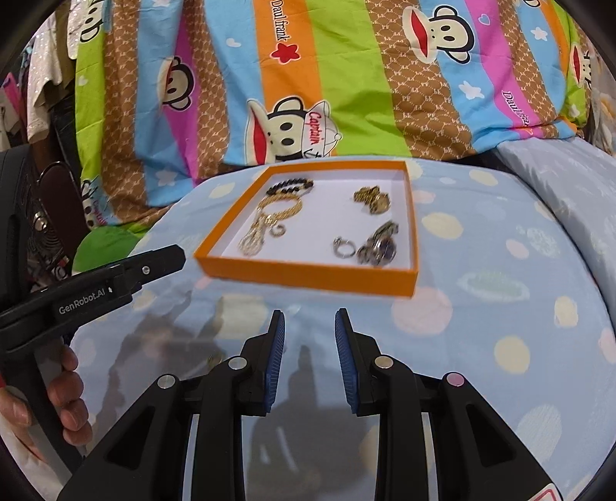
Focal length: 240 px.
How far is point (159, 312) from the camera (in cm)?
21.7
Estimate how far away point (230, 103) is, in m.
0.469
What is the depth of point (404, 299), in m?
0.174
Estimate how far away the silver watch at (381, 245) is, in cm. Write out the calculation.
Actual size: about 3.0 cm
Endpoints: (370, 236), (394, 257)
Size in pixels = sqrt((394 - 370)^2 + (257 - 236)^2) = 32 px
Distance from the camera = focal length * actual size / size in pixels = 240 * 3.0 / 32 = 22.5 cm
